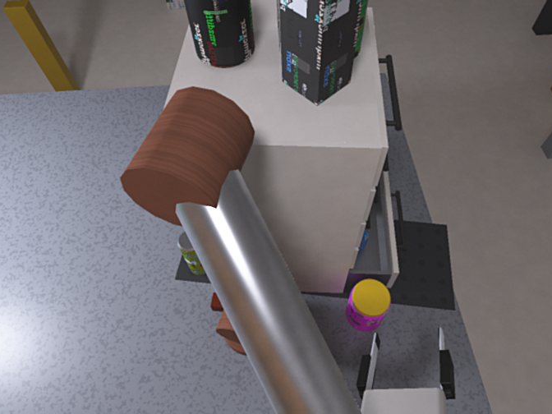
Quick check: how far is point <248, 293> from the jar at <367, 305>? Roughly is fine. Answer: Just about 19 inches.
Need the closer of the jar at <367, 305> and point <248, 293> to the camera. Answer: That's point <248, 293>.
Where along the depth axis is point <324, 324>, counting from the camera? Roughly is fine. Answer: That's 35 inches.
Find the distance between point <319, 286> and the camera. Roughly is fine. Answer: Roughly 36 inches.
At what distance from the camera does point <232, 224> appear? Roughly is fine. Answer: I'd estimate 15 inches.
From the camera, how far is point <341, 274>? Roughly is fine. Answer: About 33 inches from the camera.
